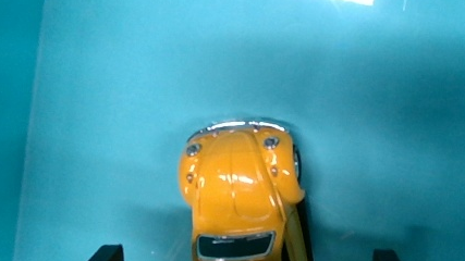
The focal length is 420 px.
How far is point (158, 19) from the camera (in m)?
0.18
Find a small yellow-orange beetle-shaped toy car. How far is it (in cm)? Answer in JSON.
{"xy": [249, 245], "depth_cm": 15.4}
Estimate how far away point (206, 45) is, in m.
0.18
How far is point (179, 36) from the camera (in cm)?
18.0
